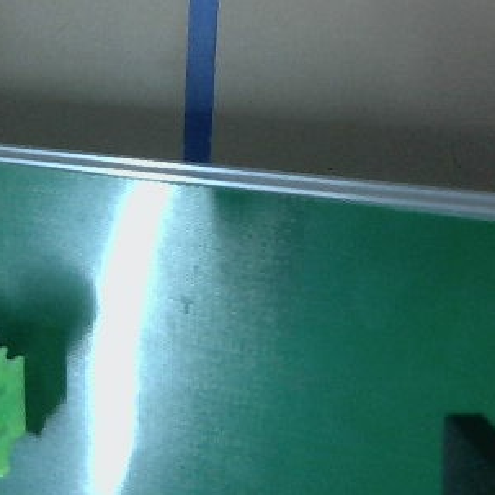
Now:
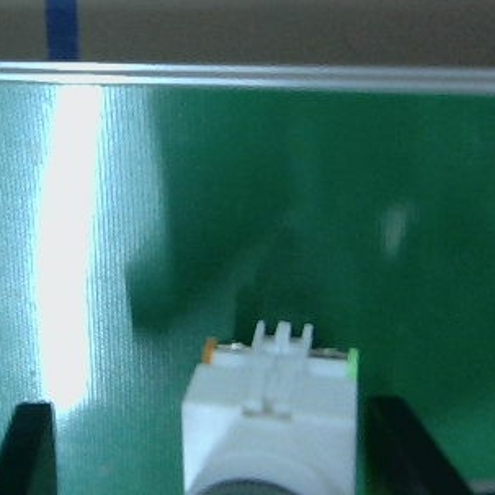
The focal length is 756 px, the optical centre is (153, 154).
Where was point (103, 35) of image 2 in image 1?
[233, 137]
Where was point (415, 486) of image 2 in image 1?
on the gripper
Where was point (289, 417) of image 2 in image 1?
moved
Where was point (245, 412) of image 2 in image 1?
moved
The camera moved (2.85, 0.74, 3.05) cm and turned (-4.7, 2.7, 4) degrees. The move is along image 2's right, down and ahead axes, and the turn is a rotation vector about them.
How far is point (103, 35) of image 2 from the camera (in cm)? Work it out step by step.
In image 1: (233, 137)
Lens distortion: small
With the camera's turn undone = (233, 137) rotated by (4.7, -2.7, -4) degrees = (194, 71)
Disparity in x = 194 - 103 = 91 px
Pixels from centre = 194 - 153 = 41 px
Depth = (focal length * move right - pixels from centre * move ahead) / disparity = (756 * 2.85 - 41 * 3.05) / 91 = (2154.6 - 125.05) / 91 = 2029.55 / 91 = 22.3 cm
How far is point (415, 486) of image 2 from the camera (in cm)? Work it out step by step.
In image 1: it moves with the camera, so can't triangulate
Depth by eye ≈ 12.4 cm
